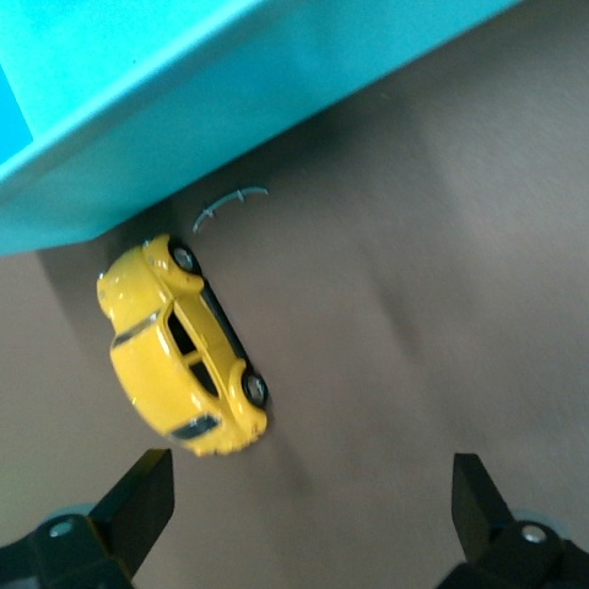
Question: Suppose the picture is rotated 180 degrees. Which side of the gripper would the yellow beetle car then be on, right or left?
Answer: right

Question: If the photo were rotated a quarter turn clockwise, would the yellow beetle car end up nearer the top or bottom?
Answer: top

